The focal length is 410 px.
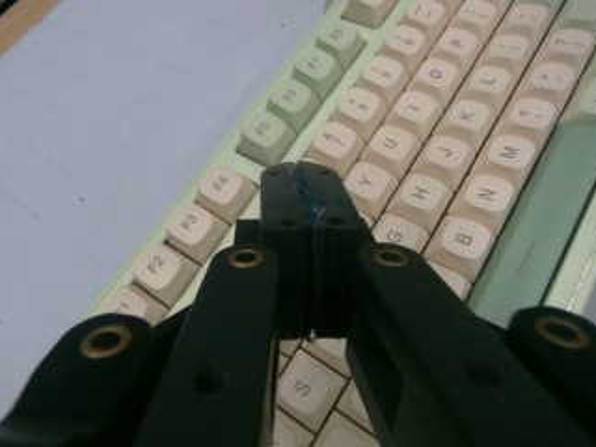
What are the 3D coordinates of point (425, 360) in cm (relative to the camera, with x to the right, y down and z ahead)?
(1.7, 1.9, 5.6)

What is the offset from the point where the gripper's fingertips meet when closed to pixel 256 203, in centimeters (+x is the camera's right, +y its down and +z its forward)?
(-1.5, -0.3, 4.7)

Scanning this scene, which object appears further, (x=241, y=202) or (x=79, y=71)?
(x=79, y=71)

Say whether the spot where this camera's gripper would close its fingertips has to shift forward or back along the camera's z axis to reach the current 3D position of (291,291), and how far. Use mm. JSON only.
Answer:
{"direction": "back", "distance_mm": 20}

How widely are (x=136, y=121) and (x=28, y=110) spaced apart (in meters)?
0.090

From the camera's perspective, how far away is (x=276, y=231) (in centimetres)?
8.5

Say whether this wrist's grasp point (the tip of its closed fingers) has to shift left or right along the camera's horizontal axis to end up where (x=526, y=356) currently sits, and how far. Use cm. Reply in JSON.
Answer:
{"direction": "right", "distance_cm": 3.6}

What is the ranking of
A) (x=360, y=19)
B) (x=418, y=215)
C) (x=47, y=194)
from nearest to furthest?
(x=418, y=215)
(x=360, y=19)
(x=47, y=194)

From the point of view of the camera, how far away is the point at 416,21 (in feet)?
0.577

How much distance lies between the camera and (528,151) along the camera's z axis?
0.470ft

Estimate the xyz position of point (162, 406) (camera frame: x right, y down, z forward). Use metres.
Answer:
(-0.016, 0.022, 0.048)

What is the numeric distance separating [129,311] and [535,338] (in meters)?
0.118

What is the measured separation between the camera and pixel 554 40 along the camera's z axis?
0.164 m

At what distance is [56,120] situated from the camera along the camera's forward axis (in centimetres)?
24.8

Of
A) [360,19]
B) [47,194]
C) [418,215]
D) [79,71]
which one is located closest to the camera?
[418,215]

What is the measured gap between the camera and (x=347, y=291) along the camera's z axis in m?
0.089

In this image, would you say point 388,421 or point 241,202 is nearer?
point 388,421

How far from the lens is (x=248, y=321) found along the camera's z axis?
2.47 inches

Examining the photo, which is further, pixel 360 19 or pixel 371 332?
pixel 360 19

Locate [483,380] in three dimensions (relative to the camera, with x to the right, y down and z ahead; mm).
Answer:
(25, 21, 55)

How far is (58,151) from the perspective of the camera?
0.234m

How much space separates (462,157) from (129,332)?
0.414 ft

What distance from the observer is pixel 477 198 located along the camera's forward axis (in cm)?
13.9

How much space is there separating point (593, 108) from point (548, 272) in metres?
0.066

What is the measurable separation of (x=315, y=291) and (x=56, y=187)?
196mm

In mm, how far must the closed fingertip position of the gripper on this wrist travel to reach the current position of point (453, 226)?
60

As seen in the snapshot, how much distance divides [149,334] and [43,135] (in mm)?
238
